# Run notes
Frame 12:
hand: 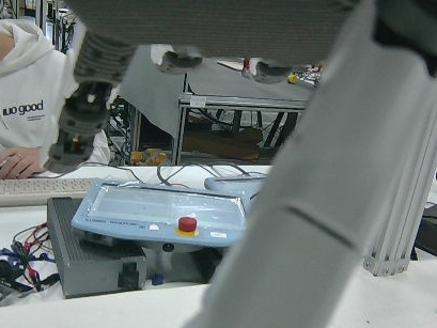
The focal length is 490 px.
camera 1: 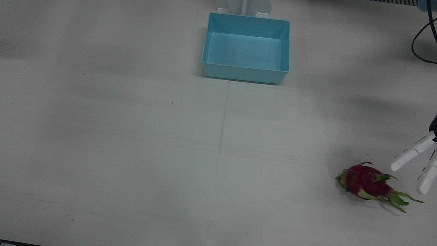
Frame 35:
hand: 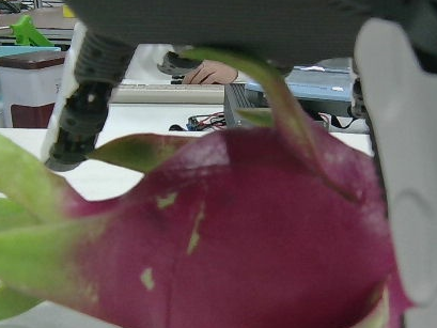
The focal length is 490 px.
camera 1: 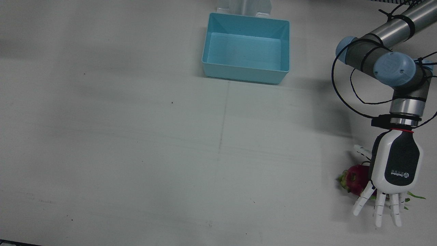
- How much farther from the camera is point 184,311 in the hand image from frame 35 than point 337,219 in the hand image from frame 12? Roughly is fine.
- 0.06m
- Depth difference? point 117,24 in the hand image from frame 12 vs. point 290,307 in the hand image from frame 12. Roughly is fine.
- 0.02m
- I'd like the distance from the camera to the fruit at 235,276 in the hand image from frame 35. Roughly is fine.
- 0.13m
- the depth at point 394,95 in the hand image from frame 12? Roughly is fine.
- 0.08m
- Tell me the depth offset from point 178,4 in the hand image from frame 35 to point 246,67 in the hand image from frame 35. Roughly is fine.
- 0.02m
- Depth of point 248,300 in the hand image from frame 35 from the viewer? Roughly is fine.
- 0.13m
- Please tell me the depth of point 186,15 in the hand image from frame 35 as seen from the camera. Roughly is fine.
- 0.10m
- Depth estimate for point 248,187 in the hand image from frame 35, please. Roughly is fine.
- 0.14m
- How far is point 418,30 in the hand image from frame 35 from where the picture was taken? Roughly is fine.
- 0.07m
